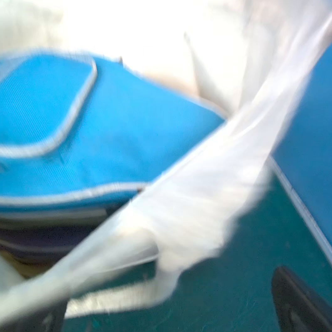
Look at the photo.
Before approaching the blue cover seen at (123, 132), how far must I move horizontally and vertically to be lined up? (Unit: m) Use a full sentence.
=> For the TCP to aim directly at the blue cover seen at (123, 132), the required in-plane correction is 0.037 m to the left and 0.027 m up.
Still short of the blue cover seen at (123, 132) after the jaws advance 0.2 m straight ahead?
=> nope
